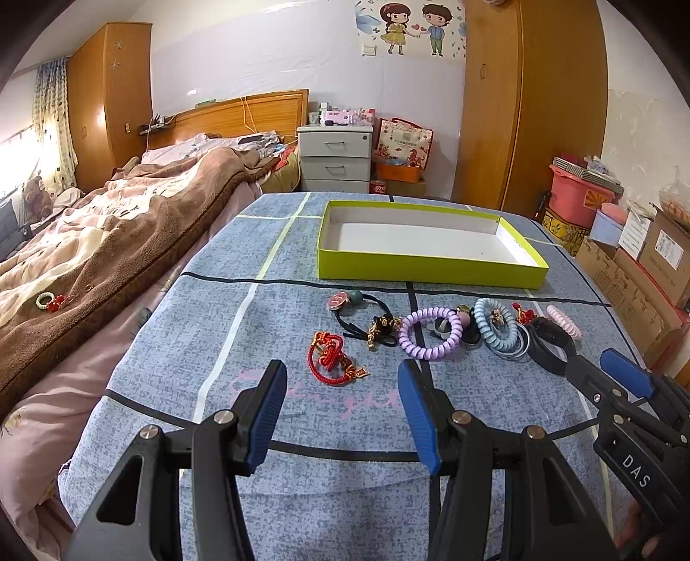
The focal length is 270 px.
### Please estimate how far the spot at pixel <262, 137> lies from the spot at pixel <216, 108>. Measure in feet. Just the number.
1.9

### Hey, which is nearer the camera, the spot at pixel <331, 153> or the spot at pixel <175, 121>?
spot at pixel <331, 153>

### If I'm looking through this camera, how far away is the spot at pixel <186, 133> (feet)? Just the number.
5.0

### Find the depth of the spot at pixel <262, 137>. Measure in feet. Just the number.
4.5

### For the log: distance between the spot at pixel <331, 153> and the spot at pixel <428, 149> (feet)? Just the number.
2.1

### In three-dimensional space, how far apart are the spot at pixel <175, 121> and the spot at pixel <186, 133> (feet)? Just the number.
0.6

